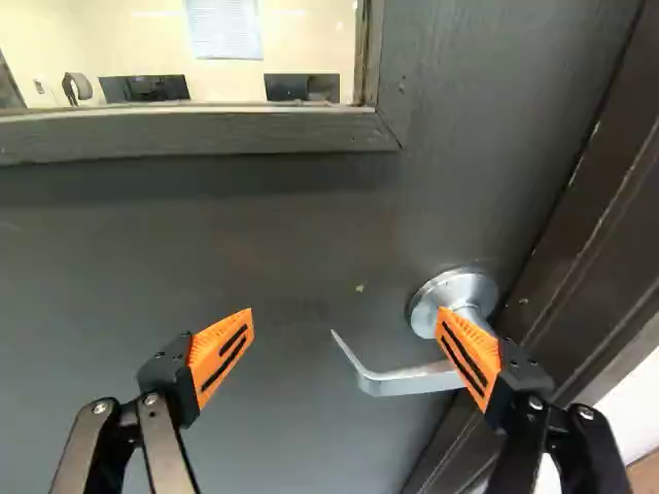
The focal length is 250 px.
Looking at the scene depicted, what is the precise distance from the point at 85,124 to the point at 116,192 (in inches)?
1.54

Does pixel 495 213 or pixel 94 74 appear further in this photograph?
pixel 495 213

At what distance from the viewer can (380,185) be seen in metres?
0.163

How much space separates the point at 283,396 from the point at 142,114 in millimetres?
284

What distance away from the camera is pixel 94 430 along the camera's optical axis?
0.292ft

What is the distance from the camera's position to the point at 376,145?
0.139 meters

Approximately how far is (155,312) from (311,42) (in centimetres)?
21.2

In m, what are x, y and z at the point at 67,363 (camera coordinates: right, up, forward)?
(-0.234, -0.092, 0.205)

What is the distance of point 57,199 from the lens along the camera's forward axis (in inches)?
5.40

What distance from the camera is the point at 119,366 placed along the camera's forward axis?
0.709 ft

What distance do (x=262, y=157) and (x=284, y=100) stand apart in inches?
1.37

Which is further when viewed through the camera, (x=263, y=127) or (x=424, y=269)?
(x=424, y=269)

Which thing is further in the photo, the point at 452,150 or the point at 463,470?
the point at 463,470

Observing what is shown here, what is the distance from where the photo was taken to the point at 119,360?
0.696 feet

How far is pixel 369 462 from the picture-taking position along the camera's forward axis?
0.445 m

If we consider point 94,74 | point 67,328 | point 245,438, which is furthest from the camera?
point 245,438

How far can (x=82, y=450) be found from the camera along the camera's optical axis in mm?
82

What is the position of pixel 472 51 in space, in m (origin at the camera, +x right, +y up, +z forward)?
(0.072, 0.111, 0.128)

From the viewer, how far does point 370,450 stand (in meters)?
0.413

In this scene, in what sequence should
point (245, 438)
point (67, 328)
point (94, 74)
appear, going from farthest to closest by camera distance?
point (245, 438), point (67, 328), point (94, 74)

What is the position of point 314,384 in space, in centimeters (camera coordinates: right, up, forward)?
(-2.6, -14.4, 27.8)

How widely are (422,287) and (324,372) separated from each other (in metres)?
0.142

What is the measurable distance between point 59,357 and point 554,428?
1.121 ft
